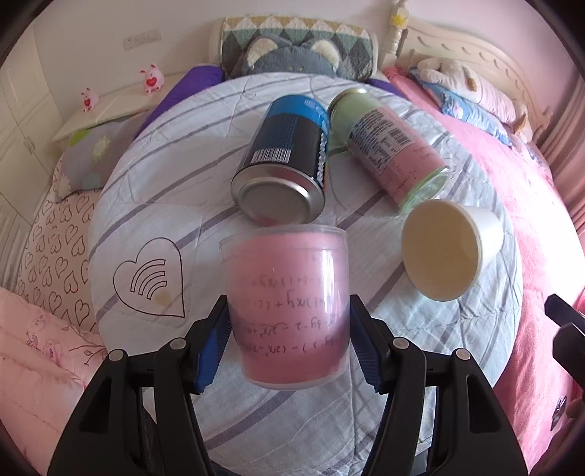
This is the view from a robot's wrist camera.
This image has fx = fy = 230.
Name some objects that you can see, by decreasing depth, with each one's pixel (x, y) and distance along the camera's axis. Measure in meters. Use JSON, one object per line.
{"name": "pink pig figurine", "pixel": [154, 80], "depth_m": 0.752}
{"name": "plush toy", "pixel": [267, 53], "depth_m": 0.641}
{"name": "pink and green can", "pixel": [412, 173], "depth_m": 0.154}
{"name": "black and blue can", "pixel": [279, 179], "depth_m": 0.129}
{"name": "beige paper cup", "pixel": [446, 245], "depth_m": 0.124}

